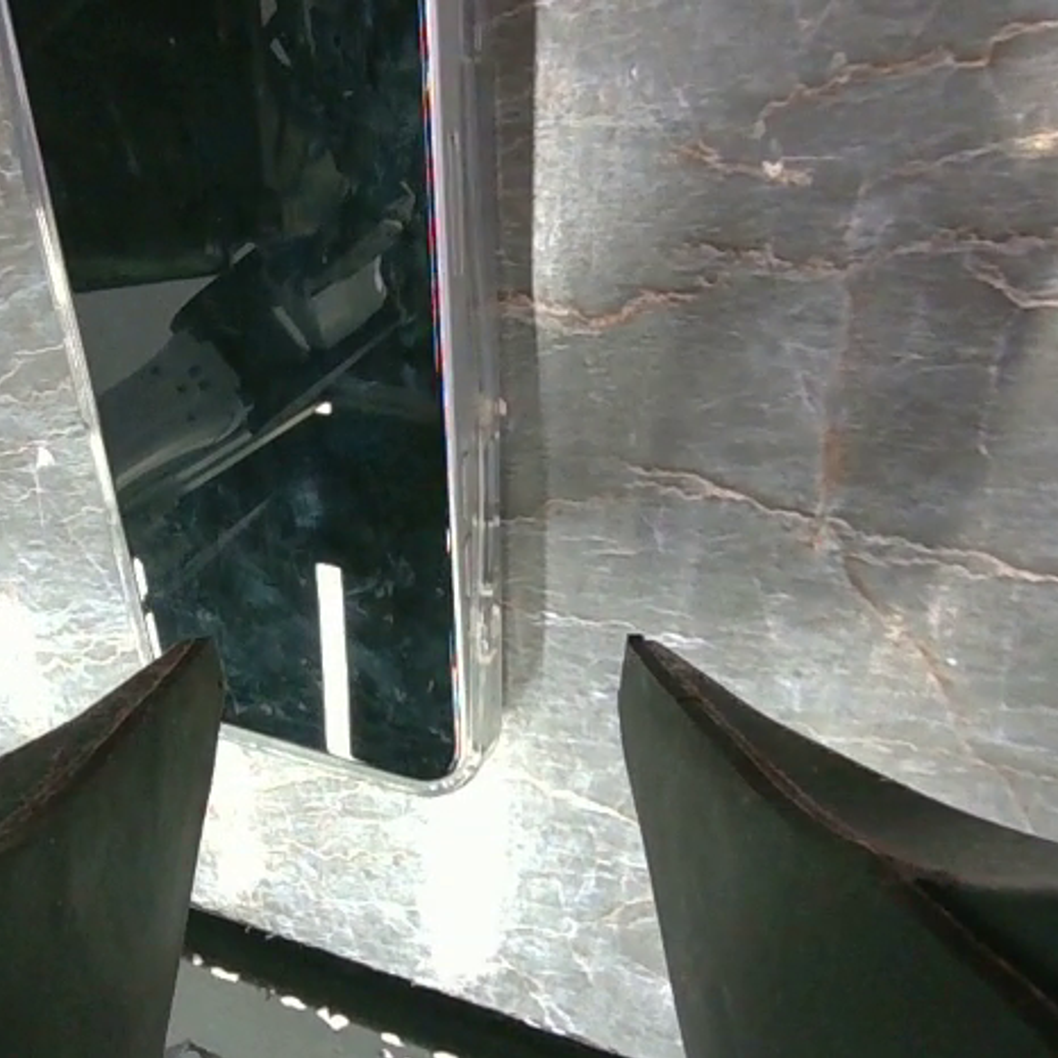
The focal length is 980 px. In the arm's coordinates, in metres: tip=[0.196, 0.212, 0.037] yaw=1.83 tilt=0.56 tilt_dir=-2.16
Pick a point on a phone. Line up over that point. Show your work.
Phone: at (257, 126)
Going straight down, the gripper lands at: (442, 630)
Error right in the picture ≈ -0.027 m
Error up in the picture ≈ 0.074 m
Picture right, in the arm's axes = (cos(yaw), sin(yaw)) = (cos(1.83), sin(1.83)) = (-0.256, 0.967)
Picture up, in the arm's axes = (-sin(yaw), cos(yaw)) = (-0.967, -0.256)
Move = error right × picture right + error up × picture up = -0.027 × (-0.256, 0.967) + 0.074 × (-0.967, -0.256) = (-0.065, -0.045) m
Goal = tip + move = (0.196, 0.212) + (-0.065, -0.045) = (0.131, 0.167) m
Length of the move = √((-0.065)² + (-0.045)²) = 0.079 m
Lined up already (within 0.02 m)? 0.079 ≥ 0.02, so no
